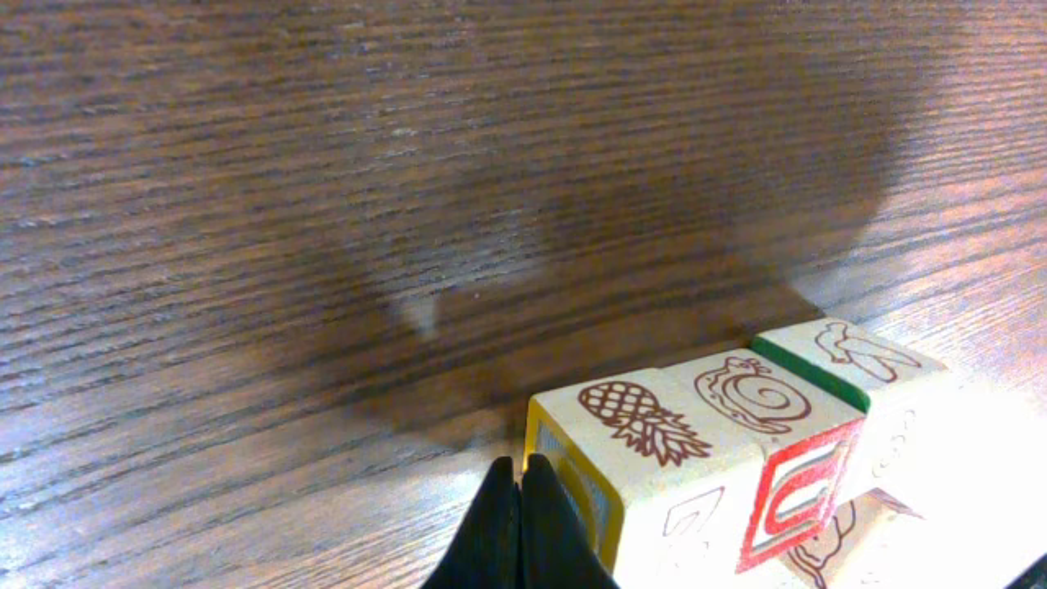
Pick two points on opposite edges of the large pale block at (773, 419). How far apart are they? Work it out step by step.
Physical size ≈ 3.9 cm
Edges: (748, 350), (814, 532)
Size in the image = √((814 − 748)² + (532 − 350)²) = 194 px
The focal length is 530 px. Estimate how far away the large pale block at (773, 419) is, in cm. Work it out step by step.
Distance = focal length × physical size / size in the image = 530 × 3.9 / 194 = 10.7 cm
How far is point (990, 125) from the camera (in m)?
0.145
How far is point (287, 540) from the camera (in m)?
0.088
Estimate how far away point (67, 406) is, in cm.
6.6
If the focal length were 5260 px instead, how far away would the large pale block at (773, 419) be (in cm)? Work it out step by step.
Distance = focal length × physical size / size in the image = 5260 × 3.9 / 194 = 105.7 cm
